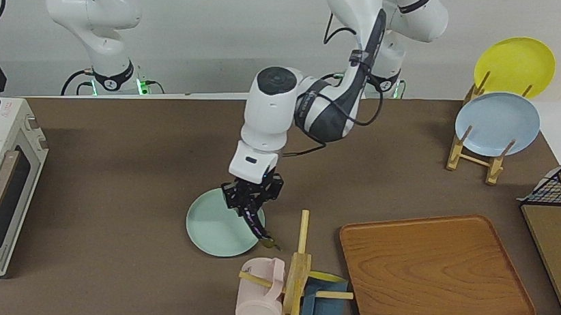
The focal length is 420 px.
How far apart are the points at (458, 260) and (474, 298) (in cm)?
9.0
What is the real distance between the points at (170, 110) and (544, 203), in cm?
100.2
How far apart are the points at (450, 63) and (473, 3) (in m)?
0.31
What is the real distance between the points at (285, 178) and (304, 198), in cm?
7.2
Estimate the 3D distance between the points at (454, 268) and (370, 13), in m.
0.59
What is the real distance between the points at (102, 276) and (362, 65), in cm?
69.1
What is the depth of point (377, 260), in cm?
94.5
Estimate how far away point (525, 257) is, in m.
0.96
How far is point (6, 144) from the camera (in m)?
0.88
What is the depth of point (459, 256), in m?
0.96
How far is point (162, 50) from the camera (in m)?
1.84
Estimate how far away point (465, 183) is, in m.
1.08
